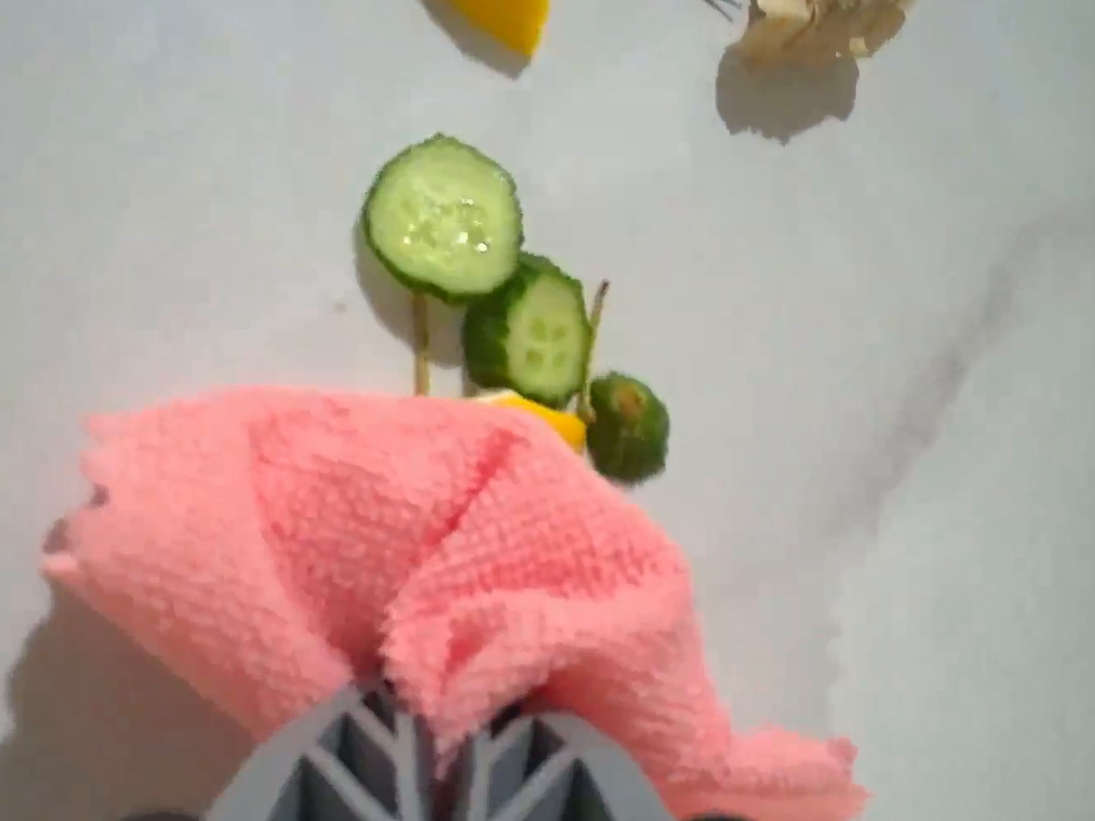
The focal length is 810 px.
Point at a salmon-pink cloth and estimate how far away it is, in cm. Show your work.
Pixel: (282, 541)
Endpoints: (438, 755), (518, 412)
Size in the image = sqrt((518 - 438)**2 + (755 - 412)**2) = 352 px
Real size ~ 4.9 cm
Depth = focal length * real size / size in the image = 810 * 4.9 / 352 = 11.3 cm
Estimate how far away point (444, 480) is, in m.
0.113
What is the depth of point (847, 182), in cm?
21.6
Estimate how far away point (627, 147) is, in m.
0.168
